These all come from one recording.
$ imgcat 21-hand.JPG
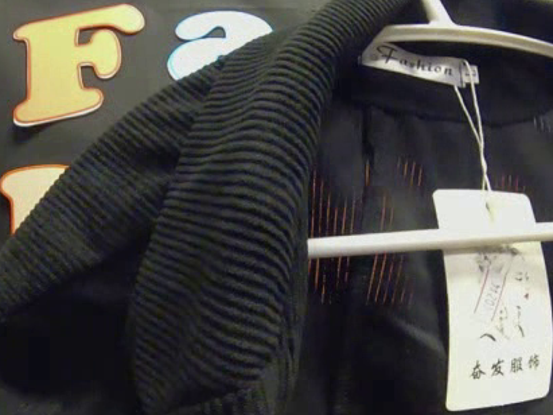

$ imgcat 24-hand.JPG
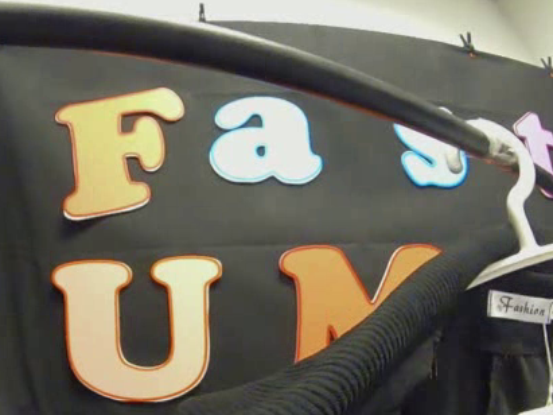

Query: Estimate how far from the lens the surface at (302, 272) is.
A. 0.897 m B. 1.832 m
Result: A. 0.897 m
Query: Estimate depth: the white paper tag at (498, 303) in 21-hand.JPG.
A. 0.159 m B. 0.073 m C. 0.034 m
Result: A. 0.159 m
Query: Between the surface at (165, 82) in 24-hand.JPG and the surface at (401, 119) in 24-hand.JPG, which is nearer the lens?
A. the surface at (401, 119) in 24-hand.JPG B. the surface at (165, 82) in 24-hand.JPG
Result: A. the surface at (401, 119) in 24-hand.JPG
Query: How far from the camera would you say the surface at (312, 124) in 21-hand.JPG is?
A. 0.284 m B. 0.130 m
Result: B. 0.130 m
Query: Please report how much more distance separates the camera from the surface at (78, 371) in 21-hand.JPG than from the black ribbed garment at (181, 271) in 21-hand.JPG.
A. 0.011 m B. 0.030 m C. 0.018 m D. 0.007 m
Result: B. 0.030 m
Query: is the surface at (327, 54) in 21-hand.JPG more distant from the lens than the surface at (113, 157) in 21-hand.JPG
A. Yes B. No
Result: B. No
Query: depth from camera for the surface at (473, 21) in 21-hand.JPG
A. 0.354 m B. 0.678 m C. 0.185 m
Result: C. 0.185 m
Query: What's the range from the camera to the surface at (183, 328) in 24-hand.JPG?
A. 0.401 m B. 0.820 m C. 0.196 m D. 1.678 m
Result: B. 0.820 m
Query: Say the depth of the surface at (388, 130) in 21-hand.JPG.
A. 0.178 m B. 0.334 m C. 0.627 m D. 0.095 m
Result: A. 0.178 m
